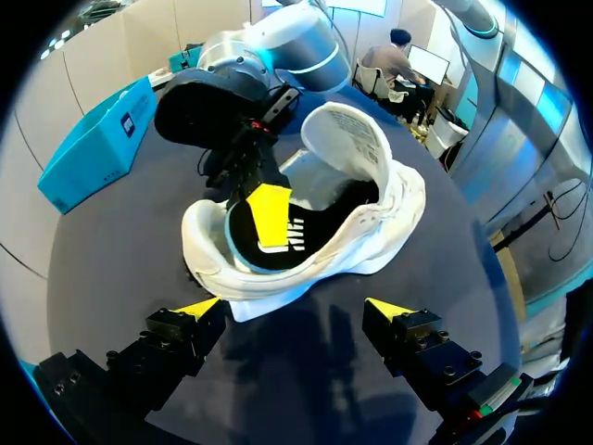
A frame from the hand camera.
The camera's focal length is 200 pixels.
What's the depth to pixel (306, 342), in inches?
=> 6.8 in
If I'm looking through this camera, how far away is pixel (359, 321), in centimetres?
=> 18.5 cm
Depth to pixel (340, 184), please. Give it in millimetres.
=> 175 mm
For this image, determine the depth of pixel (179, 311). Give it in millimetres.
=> 71 mm
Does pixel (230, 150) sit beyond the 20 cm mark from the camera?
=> No
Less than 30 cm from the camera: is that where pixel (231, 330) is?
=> Yes
